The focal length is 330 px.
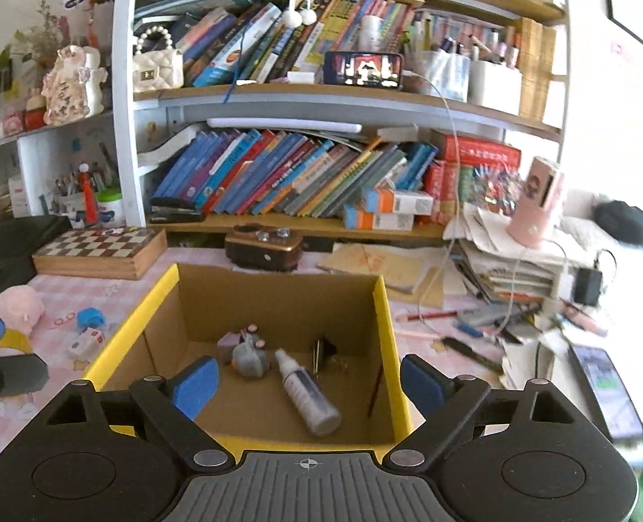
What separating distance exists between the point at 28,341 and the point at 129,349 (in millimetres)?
210

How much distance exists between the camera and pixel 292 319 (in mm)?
385

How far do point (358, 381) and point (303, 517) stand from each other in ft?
1.14

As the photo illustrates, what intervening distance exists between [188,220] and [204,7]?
0.47 meters

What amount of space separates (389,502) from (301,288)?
0.33 meters

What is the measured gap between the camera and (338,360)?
390 mm

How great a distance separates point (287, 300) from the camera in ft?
1.23

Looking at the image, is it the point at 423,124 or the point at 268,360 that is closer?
the point at 268,360

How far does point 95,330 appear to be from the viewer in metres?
0.39

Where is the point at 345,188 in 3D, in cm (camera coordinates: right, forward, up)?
(5.2, 72.0, 15.9)

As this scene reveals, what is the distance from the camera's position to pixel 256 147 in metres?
0.68

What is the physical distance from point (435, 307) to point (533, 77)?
583 mm

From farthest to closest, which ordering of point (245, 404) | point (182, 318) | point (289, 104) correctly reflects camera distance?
point (289, 104)
point (182, 318)
point (245, 404)

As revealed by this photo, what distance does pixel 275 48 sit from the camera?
59.1 centimetres

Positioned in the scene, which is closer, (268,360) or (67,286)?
(268,360)

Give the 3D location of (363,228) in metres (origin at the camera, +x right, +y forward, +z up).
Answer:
(0.088, 0.702, 0.068)

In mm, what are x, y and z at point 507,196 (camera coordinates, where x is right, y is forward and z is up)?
(423, 673, 152)

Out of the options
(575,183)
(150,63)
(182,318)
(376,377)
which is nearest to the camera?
(376,377)

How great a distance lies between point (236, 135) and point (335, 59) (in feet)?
0.85

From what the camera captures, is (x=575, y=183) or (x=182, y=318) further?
(x=575, y=183)

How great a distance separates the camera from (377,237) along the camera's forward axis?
27.43 inches

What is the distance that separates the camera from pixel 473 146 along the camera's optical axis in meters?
0.70

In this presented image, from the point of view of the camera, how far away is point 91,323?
40.6 centimetres
